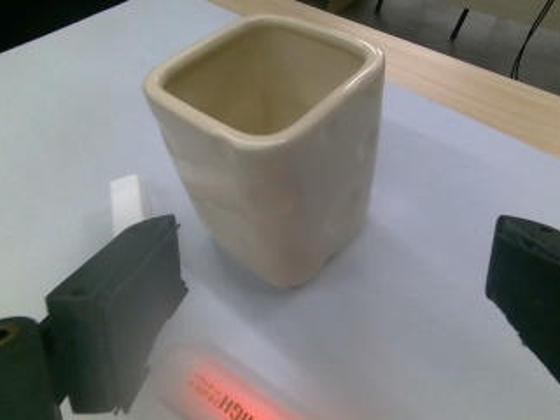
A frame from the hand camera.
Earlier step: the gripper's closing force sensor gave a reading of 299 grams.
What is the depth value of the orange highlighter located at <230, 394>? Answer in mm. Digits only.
167
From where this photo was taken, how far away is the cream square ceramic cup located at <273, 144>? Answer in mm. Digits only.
125
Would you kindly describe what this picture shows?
A cream, square-shaped ceramic cup stands on a pale tabletop between dark gripper fingers, with a white object behind it and a pen-like item glowing red in front.
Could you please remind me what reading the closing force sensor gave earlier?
The closing force sensor gave a reading of 299 grams.
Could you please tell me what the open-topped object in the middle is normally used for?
Holding drinks or small items
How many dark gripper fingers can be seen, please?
Two
